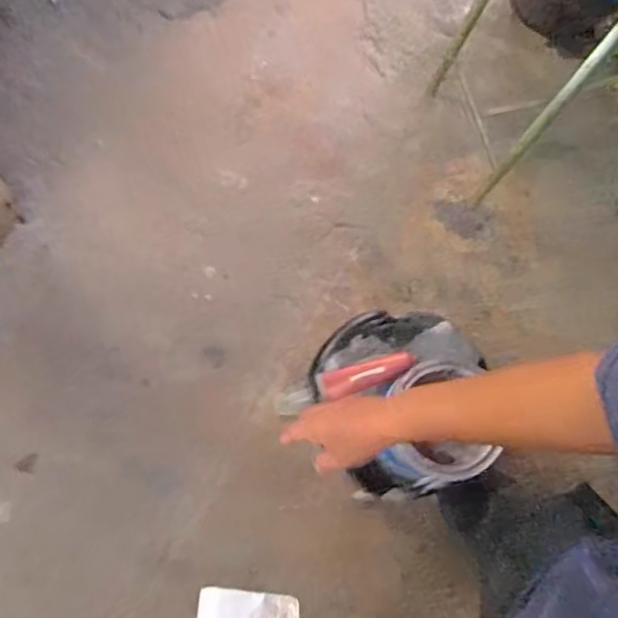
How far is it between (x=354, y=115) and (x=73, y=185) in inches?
31.15

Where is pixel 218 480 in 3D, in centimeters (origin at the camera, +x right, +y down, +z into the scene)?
(-22.6, 42.9, 149.9)

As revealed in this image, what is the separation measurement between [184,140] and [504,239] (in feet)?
3.003

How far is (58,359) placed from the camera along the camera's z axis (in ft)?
4.774

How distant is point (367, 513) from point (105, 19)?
1.543 meters

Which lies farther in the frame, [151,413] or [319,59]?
[319,59]

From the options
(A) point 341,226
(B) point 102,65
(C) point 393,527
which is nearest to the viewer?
(C) point 393,527

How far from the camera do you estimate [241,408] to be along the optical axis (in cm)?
151.7

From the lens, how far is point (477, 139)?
1592 millimetres

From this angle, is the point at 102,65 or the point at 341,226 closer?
the point at 341,226

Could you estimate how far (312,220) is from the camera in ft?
5.118

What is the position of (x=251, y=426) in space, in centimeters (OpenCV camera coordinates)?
(-14.5, 29.8, 151.8)

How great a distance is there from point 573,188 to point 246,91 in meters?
0.930

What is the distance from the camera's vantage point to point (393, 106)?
5.387 ft

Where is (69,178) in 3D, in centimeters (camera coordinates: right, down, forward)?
(-66.0, -36.0, 164.7)

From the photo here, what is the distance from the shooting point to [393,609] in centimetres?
142.0

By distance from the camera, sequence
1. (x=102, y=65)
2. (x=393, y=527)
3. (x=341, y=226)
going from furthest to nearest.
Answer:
(x=102, y=65) → (x=341, y=226) → (x=393, y=527)

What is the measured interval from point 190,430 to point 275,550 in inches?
14.36

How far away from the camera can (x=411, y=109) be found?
5.386 feet

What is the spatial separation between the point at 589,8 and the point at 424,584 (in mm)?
1428

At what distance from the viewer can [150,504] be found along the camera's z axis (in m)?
1.494

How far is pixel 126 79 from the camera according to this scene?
1.720 metres

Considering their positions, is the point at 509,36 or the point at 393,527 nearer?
the point at 393,527
